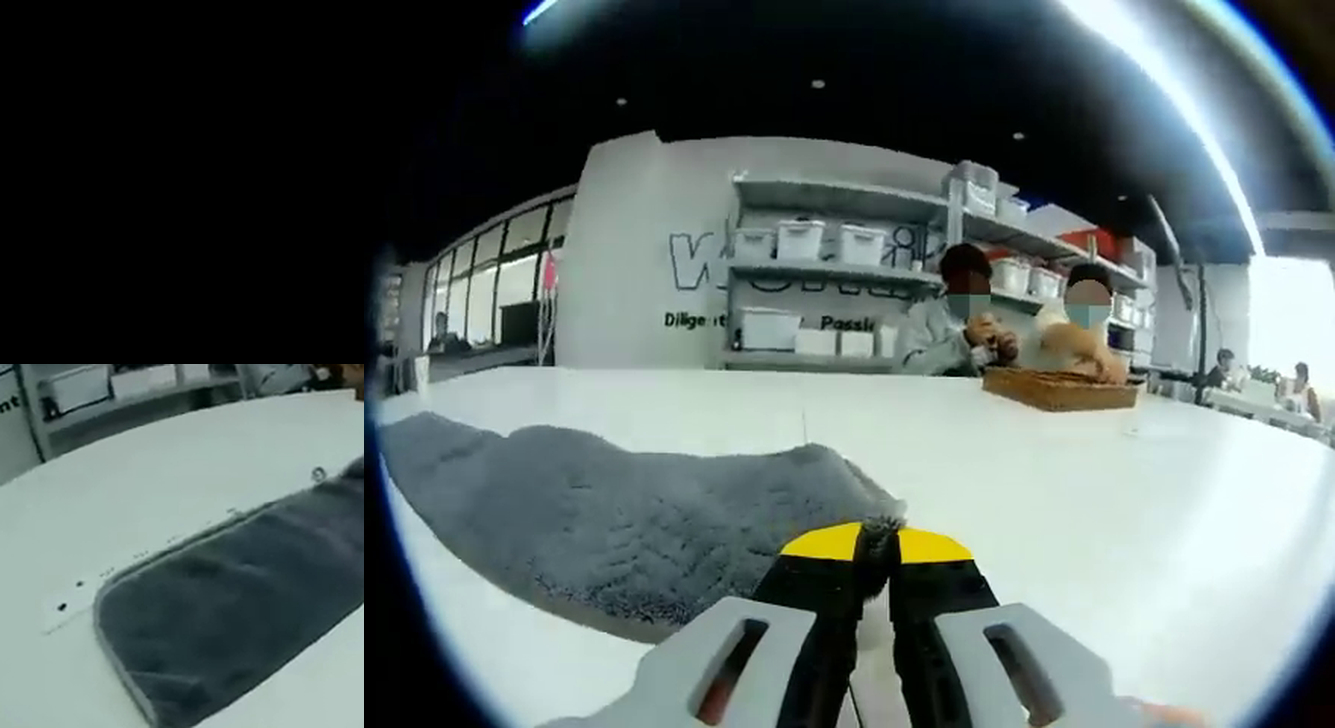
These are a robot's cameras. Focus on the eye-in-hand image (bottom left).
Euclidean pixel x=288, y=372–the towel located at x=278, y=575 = 1.421 meters
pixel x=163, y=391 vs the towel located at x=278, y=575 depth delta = 1.761 meters
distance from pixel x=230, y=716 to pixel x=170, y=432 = 0.723 meters
